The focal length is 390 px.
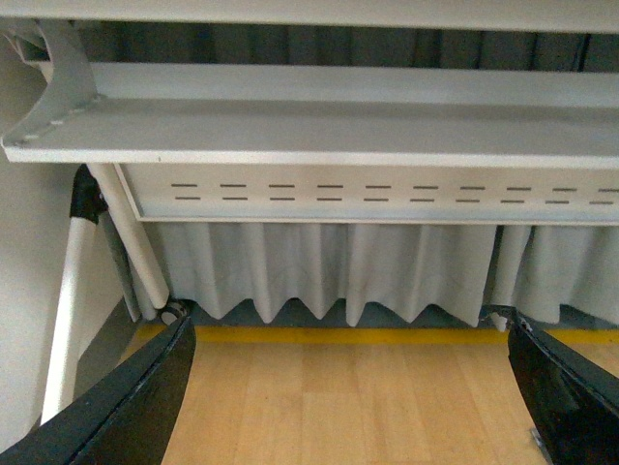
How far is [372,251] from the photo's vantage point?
851 millimetres

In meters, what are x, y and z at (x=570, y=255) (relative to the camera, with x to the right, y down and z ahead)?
(0.576, 0.038, 0.845)

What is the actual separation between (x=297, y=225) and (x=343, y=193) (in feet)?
0.432

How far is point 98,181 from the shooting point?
0.668 meters

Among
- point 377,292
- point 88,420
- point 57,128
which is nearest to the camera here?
point 88,420

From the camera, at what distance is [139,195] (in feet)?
2.412

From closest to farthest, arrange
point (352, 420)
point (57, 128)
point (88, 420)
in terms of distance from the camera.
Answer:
point (88, 420) → point (57, 128) → point (352, 420)

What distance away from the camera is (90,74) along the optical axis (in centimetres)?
61.5

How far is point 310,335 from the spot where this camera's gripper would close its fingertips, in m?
0.828

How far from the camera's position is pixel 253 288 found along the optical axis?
2.873 feet

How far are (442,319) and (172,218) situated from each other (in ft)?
2.227

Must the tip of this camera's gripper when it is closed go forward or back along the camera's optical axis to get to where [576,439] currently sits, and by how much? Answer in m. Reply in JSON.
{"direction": "back", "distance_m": 0.025}

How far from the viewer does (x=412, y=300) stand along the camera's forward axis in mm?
887

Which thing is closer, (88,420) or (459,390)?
(88,420)

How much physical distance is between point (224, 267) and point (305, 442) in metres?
0.404

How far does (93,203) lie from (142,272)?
0.620ft

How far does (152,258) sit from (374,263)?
0.487 metres

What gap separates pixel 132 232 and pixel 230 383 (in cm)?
36.1

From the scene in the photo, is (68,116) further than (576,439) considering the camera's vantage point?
Yes

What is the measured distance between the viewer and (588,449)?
7.4 centimetres

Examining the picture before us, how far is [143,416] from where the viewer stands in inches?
2.97

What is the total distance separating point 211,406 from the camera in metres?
0.745

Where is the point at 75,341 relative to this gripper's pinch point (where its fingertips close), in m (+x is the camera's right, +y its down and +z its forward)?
(-0.381, 0.143, 0.509)

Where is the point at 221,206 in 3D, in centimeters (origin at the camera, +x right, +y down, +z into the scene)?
(-17.4, -6.2, 76.9)

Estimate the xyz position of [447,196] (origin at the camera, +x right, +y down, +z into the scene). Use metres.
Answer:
(0.268, -0.081, 0.748)

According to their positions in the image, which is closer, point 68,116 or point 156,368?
point 156,368

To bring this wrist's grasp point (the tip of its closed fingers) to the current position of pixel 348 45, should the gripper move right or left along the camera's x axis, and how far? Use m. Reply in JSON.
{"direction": "right", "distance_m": 0.064}
